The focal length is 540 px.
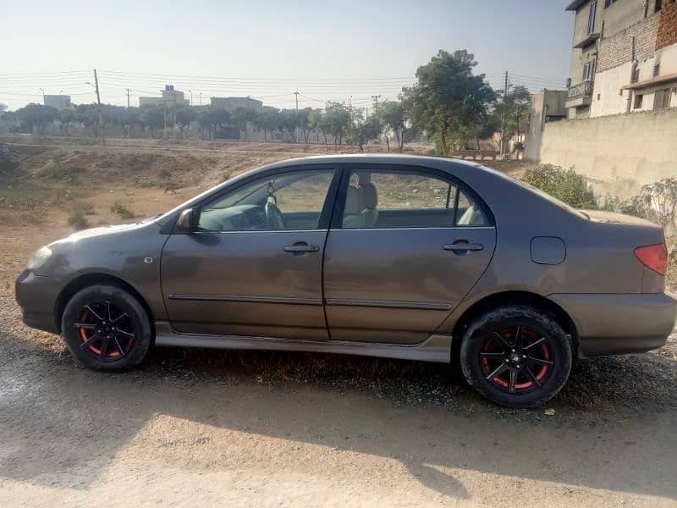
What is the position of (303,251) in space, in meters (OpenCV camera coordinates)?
(-0.24, -0.02, 3.62)

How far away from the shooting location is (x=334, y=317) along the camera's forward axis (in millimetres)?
3666

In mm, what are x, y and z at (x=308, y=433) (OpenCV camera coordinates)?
(-183, 1098, 3301)

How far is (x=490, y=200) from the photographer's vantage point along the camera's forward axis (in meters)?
3.54

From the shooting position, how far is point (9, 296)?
19.7ft

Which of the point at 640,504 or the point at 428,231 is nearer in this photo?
the point at 640,504

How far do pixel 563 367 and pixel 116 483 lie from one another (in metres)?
2.71

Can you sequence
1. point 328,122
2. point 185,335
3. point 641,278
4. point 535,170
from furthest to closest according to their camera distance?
point 328,122, point 535,170, point 185,335, point 641,278

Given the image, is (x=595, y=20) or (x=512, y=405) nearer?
(x=512, y=405)

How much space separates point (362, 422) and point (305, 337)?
72 cm

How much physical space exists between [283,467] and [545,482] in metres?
1.39

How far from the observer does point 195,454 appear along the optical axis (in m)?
3.08

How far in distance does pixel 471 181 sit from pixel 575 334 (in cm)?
121

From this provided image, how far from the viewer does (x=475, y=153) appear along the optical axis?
1342 inches

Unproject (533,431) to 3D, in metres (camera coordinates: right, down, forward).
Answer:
(1.20, 1.09, 3.33)

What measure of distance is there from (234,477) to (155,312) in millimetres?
1531

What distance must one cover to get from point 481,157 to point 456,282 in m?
34.9

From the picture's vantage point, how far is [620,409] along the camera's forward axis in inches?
141

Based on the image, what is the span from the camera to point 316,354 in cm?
434

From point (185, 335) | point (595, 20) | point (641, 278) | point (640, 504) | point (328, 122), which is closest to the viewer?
point (640, 504)

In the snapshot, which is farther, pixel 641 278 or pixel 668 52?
pixel 668 52

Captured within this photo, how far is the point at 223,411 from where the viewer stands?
11.7ft

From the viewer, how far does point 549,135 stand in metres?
20.6
